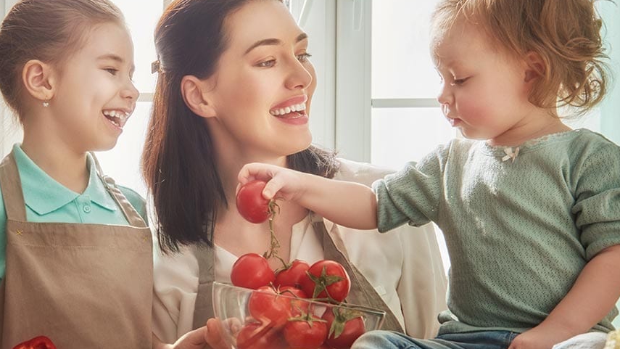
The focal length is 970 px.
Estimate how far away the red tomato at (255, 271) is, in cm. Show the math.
Edges: (230, 276), (275, 276)
Physical size ≈ 6.9 cm
Size in the image = 275 - 230 = 45 px
Distance from the camera = focal length · physical size / size in the image = 970 · 6.9 / 45 = 148.7 cm
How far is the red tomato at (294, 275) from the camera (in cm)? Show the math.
Edges: (275, 274), (306, 273)
Physical size ≈ 4.7 cm
Size in the image = √((306 - 275)² + (274 - 273)²) = 31 px
Distance from the camera = focal length · physical size / size in the image = 970 · 4.7 / 31 = 147.1 cm
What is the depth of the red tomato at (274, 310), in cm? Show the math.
Edges: (247, 308), (293, 308)
Physical size ≈ 5.5 cm
Size in the image = 293 - 247 = 46 px
Distance from the camera = focal length · physical size / size in the image = 970 · 5.5 / 46 = 116.0 cm
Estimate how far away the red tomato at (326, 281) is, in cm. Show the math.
Edges: (302, 285), (350, 285)
Physical size ≈ 7.1 cm
Size in the image = 350 - 302 = 48 px
Distance from the camera = focal length · physical size / size in the image = 970 · 7.1 / 48 = 143.5 cm
